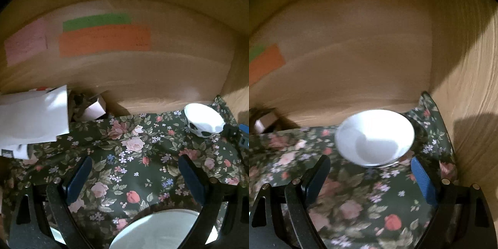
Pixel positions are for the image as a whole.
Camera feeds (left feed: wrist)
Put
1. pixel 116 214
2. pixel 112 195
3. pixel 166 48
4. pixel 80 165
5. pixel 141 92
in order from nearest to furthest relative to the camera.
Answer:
pixel 80 165, pixel 116 214, pixel 112 195, pixel 166 48, pixel 141 92

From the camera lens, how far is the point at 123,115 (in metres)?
0.365

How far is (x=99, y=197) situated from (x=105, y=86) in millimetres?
258

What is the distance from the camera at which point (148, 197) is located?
7.77 inches

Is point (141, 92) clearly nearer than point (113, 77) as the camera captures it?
No

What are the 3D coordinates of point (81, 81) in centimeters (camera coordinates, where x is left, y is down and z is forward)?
(11.0, -10.6, 26.6)

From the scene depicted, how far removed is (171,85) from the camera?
30.9 centimetres

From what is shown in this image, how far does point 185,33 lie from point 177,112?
0.846 feet

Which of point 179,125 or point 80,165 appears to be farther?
point 179,125

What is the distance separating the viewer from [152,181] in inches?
8.80

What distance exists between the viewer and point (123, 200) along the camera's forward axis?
0.197 m

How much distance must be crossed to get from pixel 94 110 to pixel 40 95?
0.445 ft

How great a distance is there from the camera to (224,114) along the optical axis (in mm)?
318

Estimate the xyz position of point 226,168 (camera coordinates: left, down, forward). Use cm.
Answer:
(-27.6, 12.3, 21.4)

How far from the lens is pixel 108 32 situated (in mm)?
191

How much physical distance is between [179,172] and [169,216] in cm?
11.6

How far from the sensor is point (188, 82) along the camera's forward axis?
30.5 centimetres
